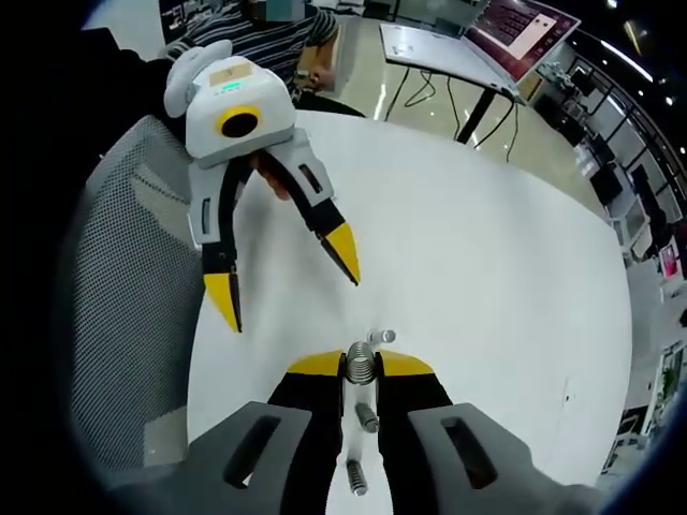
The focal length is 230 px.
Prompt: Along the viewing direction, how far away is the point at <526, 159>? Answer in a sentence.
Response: The z-distance from the camera to the point at <526, 159> is 1600 millimeters.

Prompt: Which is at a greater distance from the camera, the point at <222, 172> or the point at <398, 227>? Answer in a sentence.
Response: From the camera's viewpoint, the farther of the point at <222, 172> and the point at <398, 227> is the point at <398, 227>.

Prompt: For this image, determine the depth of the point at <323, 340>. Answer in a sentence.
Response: The photo places the point at <323, 340> at a depth of 222 millimeters.

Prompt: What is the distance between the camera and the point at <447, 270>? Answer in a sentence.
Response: Measured from the camera, the point at <447, 270> is 269 millimeters away.

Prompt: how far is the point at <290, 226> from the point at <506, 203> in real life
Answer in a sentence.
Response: The point at <506, 203> and the point at <290, 226> are 362 millimeters apart.

